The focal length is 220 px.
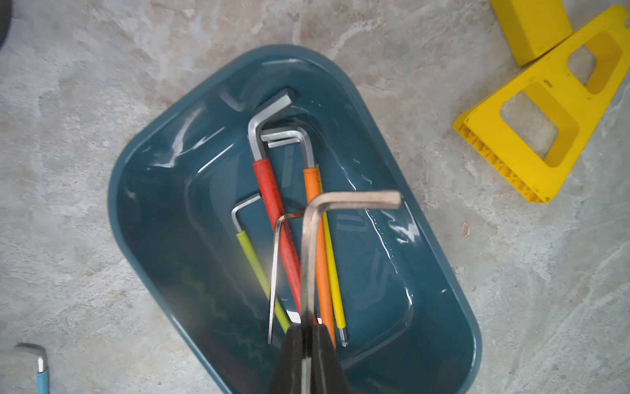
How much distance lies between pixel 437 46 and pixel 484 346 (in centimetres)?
25.9

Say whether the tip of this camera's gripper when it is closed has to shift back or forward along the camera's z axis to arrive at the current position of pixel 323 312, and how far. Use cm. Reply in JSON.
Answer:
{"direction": "forward", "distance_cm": 9.7}

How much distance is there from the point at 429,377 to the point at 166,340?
0.766 feet

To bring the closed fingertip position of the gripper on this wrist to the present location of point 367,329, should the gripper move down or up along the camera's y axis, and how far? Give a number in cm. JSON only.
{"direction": "down", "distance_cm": 5.7}

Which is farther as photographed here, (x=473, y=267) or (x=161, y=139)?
(x=473, y=267)

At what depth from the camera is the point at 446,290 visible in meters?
0.145

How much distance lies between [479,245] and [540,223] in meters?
0.055

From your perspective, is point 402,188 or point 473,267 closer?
point 402,188

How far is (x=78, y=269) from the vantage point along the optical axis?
205 millimetres

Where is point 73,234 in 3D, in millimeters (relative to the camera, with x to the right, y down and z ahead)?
(-213, 25, 201)

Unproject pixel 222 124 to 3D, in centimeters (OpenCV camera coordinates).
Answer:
(-6.4, -5.6, 16.6)

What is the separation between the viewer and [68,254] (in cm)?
20.3

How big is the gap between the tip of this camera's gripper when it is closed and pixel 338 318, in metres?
0.115

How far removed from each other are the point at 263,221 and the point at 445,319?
0.519 ft

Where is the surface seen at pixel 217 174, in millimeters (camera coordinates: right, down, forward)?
(-78, -24, 191)

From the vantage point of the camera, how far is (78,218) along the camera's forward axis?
0.199 m

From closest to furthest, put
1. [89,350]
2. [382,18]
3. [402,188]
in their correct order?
1. [402,188]
2. [382,18]
3. [89,350]

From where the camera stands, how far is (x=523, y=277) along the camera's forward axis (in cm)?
20.3

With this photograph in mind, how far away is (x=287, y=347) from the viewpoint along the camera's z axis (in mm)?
78

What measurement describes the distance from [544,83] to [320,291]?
22.7 cm

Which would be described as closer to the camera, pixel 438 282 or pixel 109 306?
pixel 438 282

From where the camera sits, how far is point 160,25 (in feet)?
0.583

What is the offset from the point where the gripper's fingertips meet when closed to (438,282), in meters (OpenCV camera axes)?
(0.088, -0.002, 0.054)

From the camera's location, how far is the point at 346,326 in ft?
0.676

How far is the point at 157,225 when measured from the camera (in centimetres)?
16.0

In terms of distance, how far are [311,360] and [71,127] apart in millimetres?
258

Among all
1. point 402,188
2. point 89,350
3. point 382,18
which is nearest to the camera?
point 402,188
